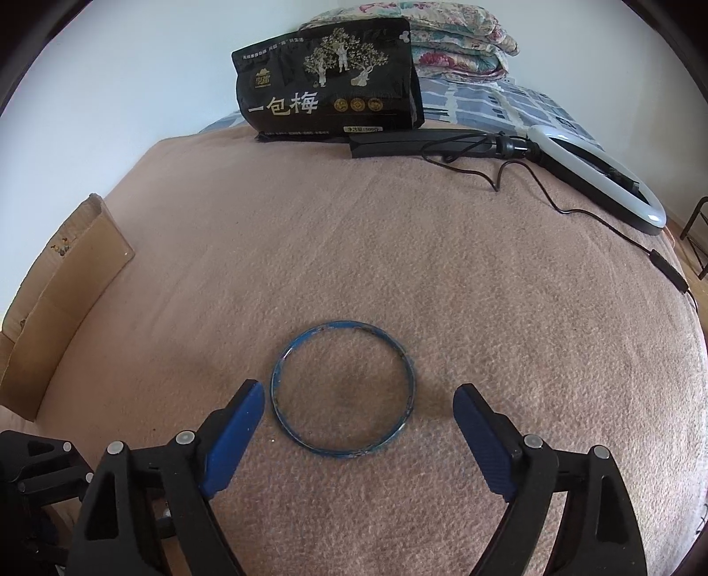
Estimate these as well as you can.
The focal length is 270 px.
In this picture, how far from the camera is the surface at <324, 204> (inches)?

The surface at <324, 204> sits about 8 inches away.

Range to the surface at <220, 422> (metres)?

Roughly 0.08 metres.

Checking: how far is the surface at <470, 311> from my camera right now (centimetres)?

Estimated at 14 centimetres.

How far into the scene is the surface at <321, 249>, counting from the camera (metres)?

Roughly 0.18 metres from the viewpoint.

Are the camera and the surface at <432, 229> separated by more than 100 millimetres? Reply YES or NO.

YES

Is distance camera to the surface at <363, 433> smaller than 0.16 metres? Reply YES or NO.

YES

